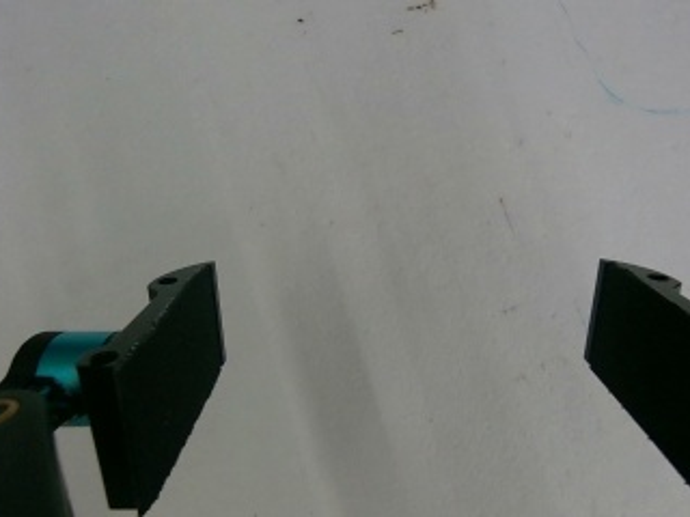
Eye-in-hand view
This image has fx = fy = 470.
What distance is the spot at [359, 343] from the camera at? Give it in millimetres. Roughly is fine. 185
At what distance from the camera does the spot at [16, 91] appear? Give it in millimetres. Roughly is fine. 186
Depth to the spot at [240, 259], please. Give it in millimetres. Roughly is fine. 185
